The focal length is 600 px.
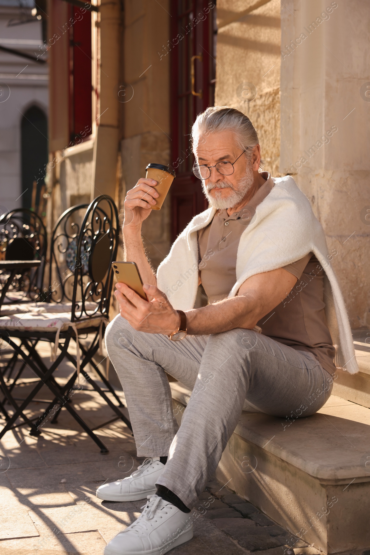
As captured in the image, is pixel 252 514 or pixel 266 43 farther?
pixel 266 43

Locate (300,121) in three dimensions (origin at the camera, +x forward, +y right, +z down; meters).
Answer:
(3.15, 0.61, -0.82)

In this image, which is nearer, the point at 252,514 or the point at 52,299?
the point at 252,514

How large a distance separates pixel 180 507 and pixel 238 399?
14.9 inches

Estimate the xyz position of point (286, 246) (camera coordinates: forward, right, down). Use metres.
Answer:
(2.14, 0.36, -0.11)

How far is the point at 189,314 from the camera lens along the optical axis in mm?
1905

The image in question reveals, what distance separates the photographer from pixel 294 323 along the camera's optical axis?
226cm

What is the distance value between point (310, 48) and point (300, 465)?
2146 mm

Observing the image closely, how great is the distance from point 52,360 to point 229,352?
5.49 ft

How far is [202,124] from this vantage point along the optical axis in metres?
2.38

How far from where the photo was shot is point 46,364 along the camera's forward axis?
16.7 feet

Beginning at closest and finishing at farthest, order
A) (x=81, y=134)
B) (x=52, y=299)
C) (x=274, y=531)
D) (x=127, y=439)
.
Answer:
(x=274, y=531) < (x=127, y=439) < (x=52, y=299) < (x=81, y=134)

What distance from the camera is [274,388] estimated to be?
6.77 feet

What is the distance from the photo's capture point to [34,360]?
193 inches

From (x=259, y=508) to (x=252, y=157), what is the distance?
4.42ft

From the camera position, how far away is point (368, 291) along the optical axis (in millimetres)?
3105

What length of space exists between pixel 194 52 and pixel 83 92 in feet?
6.30

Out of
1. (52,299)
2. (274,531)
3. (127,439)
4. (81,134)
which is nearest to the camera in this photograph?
(274,531)

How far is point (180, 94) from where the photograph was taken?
511 cm

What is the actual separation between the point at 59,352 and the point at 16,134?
47.5 ft

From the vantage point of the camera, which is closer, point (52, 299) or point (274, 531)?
point (274, 531)

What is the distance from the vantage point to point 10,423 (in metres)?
2.97

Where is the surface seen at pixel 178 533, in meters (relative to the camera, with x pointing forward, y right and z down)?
(1.89, -0.02, 0.81)
